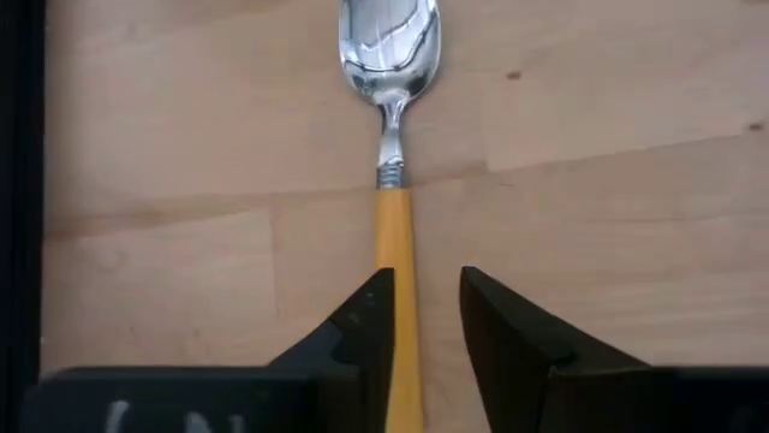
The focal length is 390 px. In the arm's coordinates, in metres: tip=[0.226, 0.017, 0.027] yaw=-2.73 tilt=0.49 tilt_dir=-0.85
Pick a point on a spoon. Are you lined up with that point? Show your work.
Spoon: at (394, 229)
Spot straight below the gripper: (427, 285)
Offset right in the picture ≈ -0.010 m
Offset up in the picture ≈ 0.019 m
Picture right, in the arm's axes = (cos(yaw), sin(yaw)) = (cos(-2.73), sin(-2.73)) = (-0.916, -0.400)
Picture up, in the arm's axes = (-sin(yaw), cos(yaw)) = (0.400, -0.916)
Move = offset right * picture right + offset up * picture up = -0.010 * (-0.916, -0.400) + 0.019 * (0.400, -0.916) = (0.017, -0.013) m
Goal = tip + move = (0.226, 0.017) + (0.017, -0.013) = (0.243, 0.004) m
Distance to move = sqrt(0.017^2 + (-0.013)^2) = 0.021 m
Lined up (within 0.02 m)? 0.021 >= 0.02, so no
